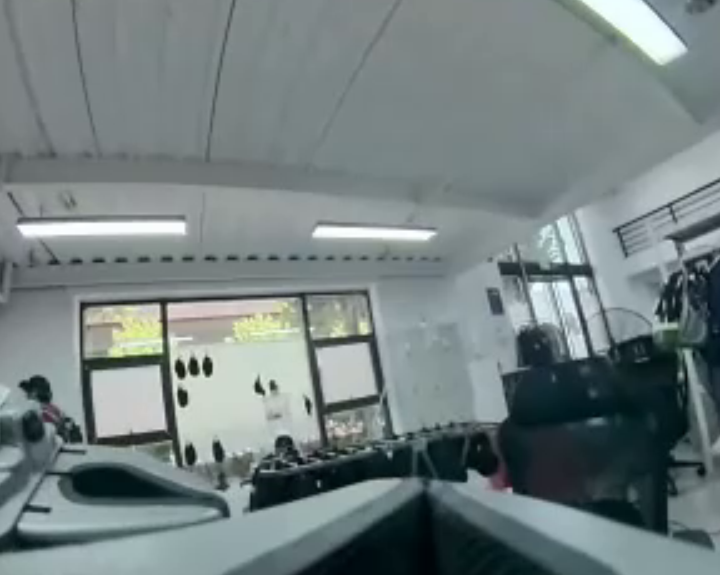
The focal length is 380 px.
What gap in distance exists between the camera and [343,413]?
469.4cm

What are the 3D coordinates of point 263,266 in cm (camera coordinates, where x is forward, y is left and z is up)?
(453.7, 114.5, 25.3)

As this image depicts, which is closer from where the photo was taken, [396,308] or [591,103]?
[591,103]

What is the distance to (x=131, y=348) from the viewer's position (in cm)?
403.7

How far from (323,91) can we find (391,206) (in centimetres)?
150.9

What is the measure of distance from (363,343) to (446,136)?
3104 millimetres

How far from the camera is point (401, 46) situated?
6.067 ft

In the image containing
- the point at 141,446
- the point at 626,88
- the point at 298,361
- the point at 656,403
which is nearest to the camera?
the point at 656,403

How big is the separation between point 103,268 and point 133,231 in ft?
5.779

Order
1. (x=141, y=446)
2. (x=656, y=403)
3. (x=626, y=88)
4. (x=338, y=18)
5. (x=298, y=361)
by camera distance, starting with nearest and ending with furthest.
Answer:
(x=656, y=403) < (x=338, y=18) < (x=626, y=88) < (x=141, y=446) < (x=298, y=361)

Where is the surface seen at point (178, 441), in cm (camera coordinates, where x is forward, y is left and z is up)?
(393.4, 204.2, -166.2)

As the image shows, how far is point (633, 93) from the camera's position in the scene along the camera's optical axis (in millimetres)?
2157

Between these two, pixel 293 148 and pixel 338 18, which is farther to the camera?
pixel 293 148

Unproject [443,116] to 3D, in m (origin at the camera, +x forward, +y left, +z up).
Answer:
(2.448, -0.547, 1.192)

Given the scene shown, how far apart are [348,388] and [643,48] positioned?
453.2 cm

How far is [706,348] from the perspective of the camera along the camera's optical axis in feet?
4.229

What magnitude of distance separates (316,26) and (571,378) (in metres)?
1.915

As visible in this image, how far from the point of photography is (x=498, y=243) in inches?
170.99

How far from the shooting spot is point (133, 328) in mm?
4105

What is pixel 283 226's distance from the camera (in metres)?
3.777

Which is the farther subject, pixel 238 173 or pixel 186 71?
pixel 238 173

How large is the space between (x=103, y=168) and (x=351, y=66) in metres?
1.757

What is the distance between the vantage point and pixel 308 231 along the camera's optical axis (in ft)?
13.062
